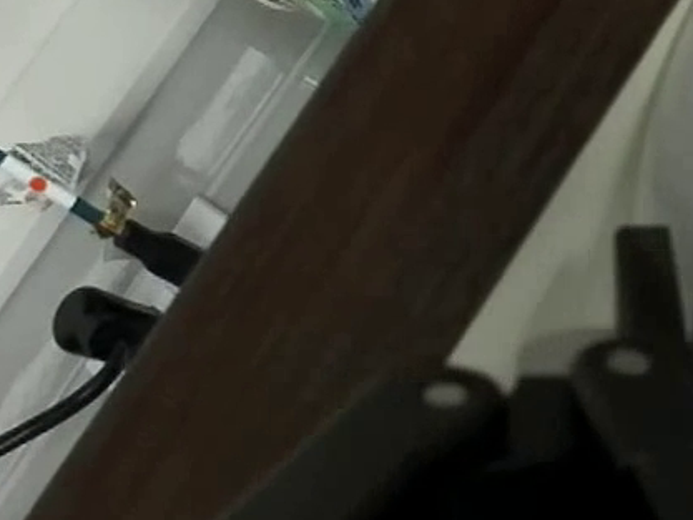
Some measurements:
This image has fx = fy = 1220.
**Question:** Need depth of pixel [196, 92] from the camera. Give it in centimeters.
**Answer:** 78.2 centimeters.

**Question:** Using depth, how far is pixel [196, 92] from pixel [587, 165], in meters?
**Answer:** 0.618 meters.

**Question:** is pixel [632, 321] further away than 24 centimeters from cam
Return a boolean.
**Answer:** False

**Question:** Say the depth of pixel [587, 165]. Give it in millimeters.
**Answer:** 184 millimeters.

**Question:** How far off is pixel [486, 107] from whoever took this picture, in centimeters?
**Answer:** 19.5 centimeters.

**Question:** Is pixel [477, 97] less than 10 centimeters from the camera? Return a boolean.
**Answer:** False

